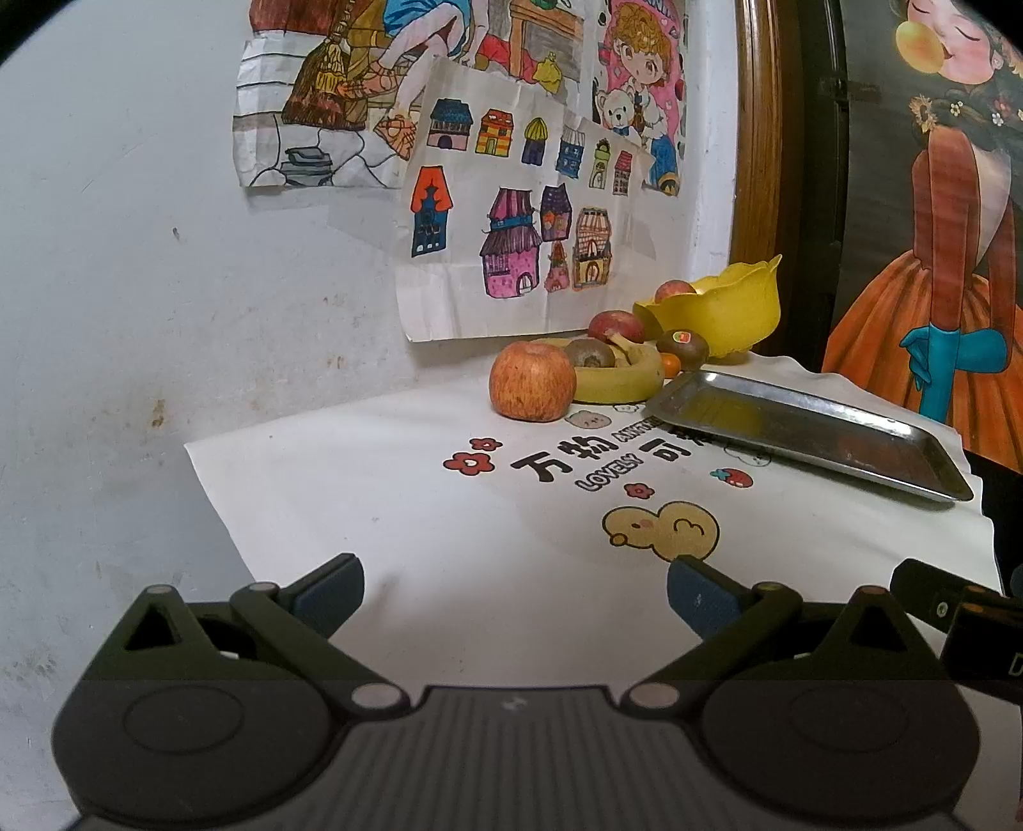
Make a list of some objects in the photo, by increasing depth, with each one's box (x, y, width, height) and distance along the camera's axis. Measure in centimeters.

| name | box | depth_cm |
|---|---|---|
| red apple | [489, 341, 88, 81] | 34.8 |
| silver metal tray | [646, 371, 326, 132] | 38.6 |
| yellow banana | [537, 338, 127, 67] | 42.1 |
| brown kiwi | [564, 338, 52, 30] | 43.1 |
| paper with house drawings | [394, 61, 290, 280] | 43.4 |
| colorful cartoon poster | [592, 0, 97, 195] | 50.5 |
| small orange fruit | [660, 352, 22, 26] | 51.3 |
| yellow bowl | [634, 255, 147, 102] | 52.6 |
| brown kiwi | [656, 330, 53, 41] | 53.2 |
| red apple | [588, 310, 57, 33] | 53.7 |
| red apple | [654, 279, 42, 23] | 61.6 |

